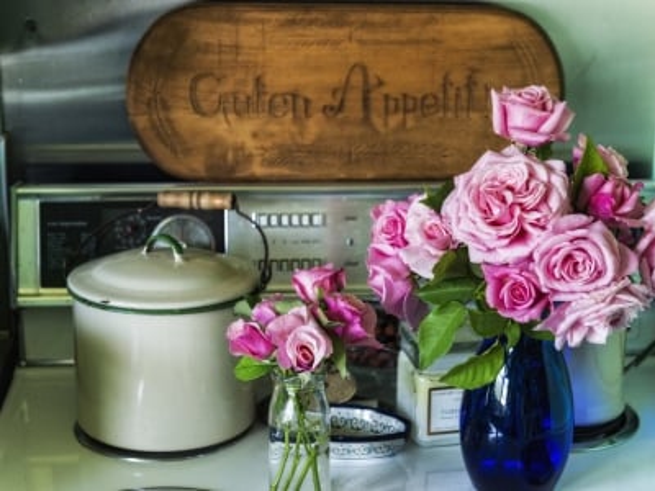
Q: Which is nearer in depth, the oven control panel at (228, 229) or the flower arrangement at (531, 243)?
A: flower arrangement
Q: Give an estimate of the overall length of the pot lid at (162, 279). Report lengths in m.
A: 0.21
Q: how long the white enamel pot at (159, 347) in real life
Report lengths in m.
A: 0.24
